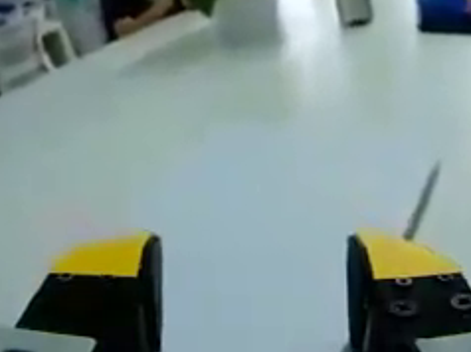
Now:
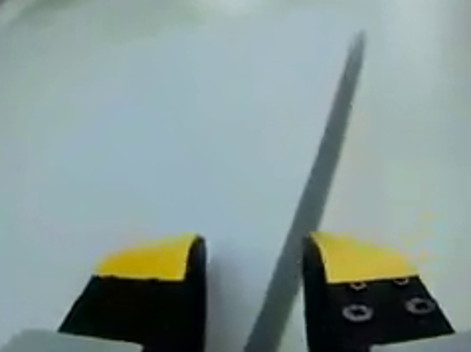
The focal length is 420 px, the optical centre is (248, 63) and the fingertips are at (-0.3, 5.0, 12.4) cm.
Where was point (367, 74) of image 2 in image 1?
[435, 197]
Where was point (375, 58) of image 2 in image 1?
[443, 183]
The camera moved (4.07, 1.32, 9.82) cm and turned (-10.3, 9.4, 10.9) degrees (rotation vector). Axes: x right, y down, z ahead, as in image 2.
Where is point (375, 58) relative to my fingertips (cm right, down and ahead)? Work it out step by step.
Match in image 1: (443, 183)
Lens distortion: too large to triangulate
Depth: about 23.0 cm
Right of the camera = (x - centre x) * depth / focal length = (375 - 248) * 23.0 / 420 = 7.0 cm
Down from the camera = (y - centre y) * depth / focal length = (58 - 63) * 23.0 / 420 = -0.3 cm
Offset = (right, down, depth) - fingertips = (7.0, -0.3, 23.0) - (-0.3, 5.0, 12.4) = (7.3, -5.3, 10.6) cm
If I closed now, would that point be between the fingertips? no
